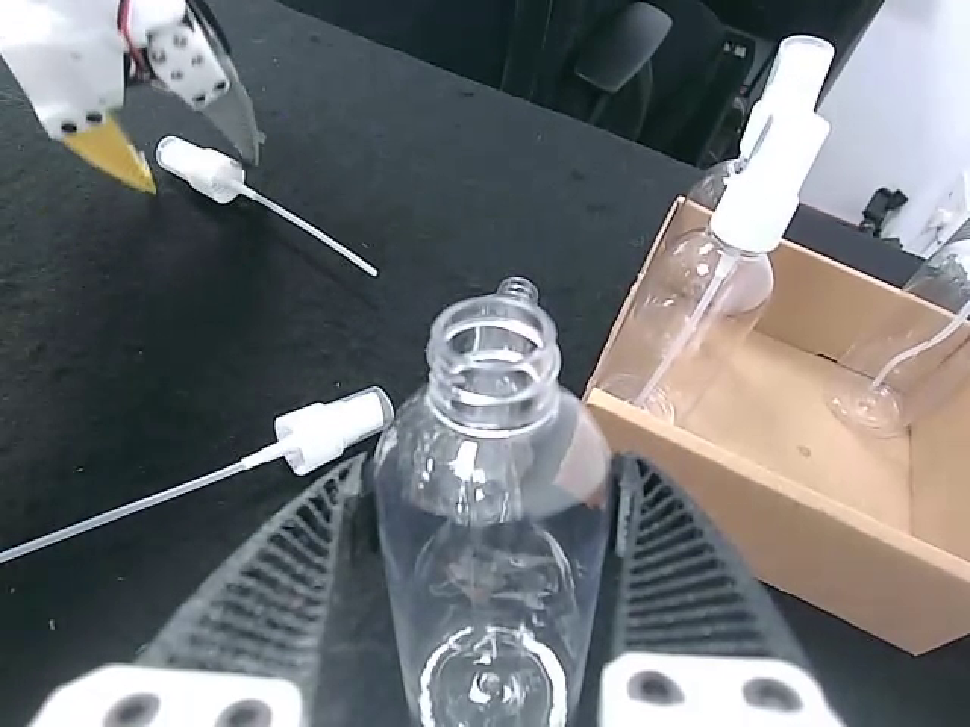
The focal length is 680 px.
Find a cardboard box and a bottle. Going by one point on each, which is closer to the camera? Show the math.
Cardboard box: at (843, 518), depth ~ 23.5 cm
Bottle: at (493, 461), depth ~ 11.0 cm
Comparison: 11.0 < 23.5
Closer to the camera: bottle
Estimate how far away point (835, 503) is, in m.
0.24
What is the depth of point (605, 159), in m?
0.45
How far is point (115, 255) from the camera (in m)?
0.33
